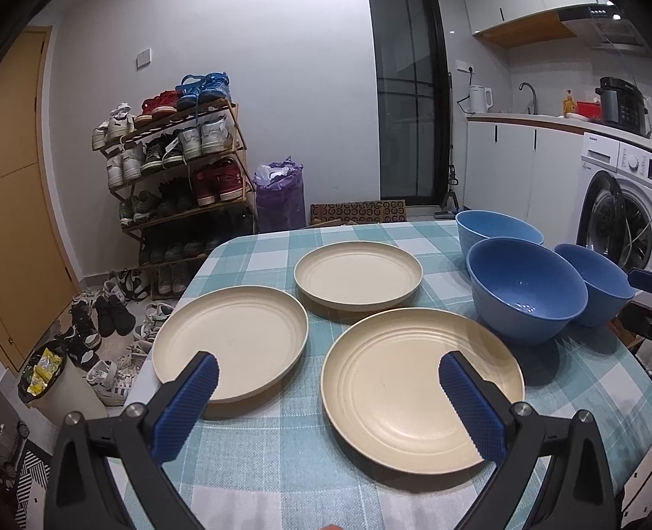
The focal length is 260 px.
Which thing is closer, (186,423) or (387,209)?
(186,423)

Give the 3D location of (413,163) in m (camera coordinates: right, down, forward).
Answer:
(0.683, -0.800, 1.884)

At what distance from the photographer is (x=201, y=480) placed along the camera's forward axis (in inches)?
5.83

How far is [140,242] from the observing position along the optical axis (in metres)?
1.14

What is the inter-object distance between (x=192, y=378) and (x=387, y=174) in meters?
2.05

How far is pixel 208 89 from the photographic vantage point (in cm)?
79.0

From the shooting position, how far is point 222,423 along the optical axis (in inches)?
7.98

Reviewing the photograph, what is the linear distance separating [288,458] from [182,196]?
3.623ft

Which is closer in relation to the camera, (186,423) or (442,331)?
(186,423)

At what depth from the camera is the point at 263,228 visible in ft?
3.39

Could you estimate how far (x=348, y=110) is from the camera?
110.0cm

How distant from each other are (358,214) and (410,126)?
104.3cm

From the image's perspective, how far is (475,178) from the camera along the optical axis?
1773 millimetres

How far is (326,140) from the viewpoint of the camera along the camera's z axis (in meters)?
1.16

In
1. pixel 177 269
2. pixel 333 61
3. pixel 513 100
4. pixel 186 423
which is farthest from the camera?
pixel 513 100

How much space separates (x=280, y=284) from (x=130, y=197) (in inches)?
42.49

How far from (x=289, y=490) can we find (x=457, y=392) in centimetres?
16.2

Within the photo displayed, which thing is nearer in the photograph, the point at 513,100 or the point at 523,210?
the point at 523,210

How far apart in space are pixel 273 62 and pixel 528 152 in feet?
4.84

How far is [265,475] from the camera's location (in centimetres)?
16.0

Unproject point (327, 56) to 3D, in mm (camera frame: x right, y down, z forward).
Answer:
(3, -983, 957)

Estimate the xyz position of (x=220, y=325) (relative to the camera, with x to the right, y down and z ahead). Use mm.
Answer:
(-140, 79, 325)

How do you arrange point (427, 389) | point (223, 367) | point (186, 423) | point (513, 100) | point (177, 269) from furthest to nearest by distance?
point (513, 100) → point (177, 269) → point (223, 367) → point (427, 389) → point (186, 423)
